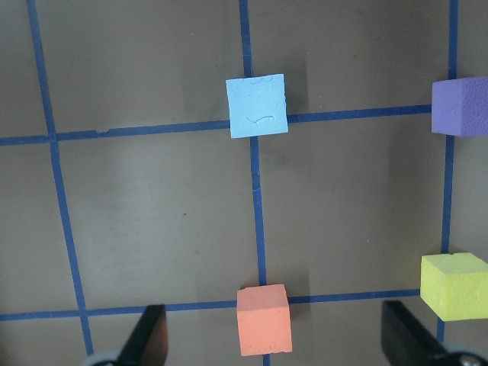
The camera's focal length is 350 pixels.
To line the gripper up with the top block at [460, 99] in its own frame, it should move 8 inches to the right and 5 inches up.
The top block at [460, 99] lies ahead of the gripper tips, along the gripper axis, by 8 inches.
